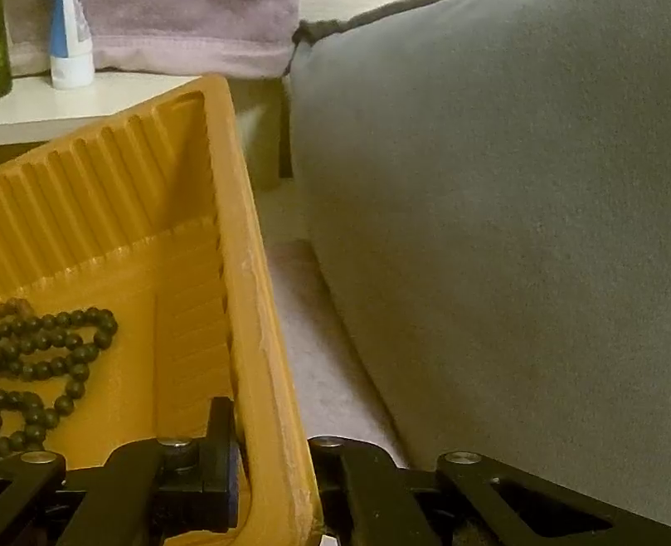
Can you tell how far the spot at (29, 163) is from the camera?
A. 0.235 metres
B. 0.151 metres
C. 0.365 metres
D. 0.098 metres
A.
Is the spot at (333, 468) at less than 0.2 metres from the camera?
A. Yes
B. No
A.
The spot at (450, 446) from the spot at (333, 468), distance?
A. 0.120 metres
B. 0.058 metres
A.
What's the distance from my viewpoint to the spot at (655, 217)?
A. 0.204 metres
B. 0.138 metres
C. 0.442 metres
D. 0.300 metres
B.
